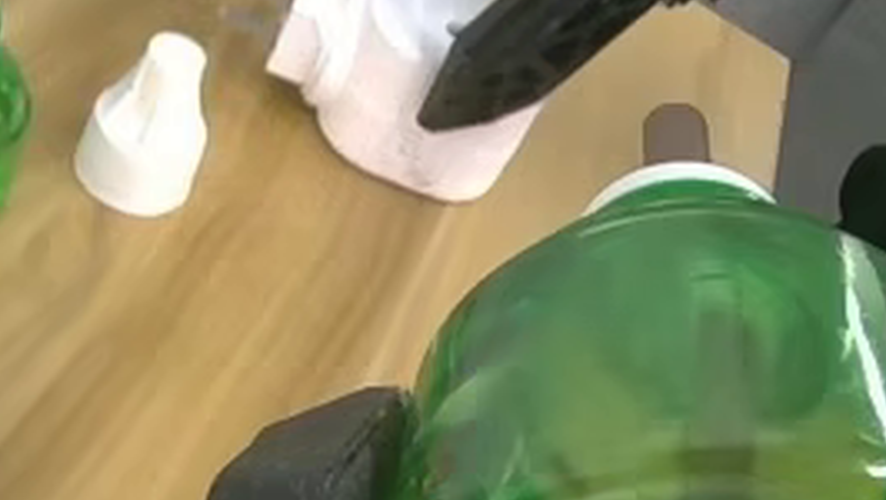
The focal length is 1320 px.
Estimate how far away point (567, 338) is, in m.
0.087
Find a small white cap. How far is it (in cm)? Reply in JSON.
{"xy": [141, 145], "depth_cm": 29.1}
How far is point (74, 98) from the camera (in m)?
0.320
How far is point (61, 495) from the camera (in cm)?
24.6
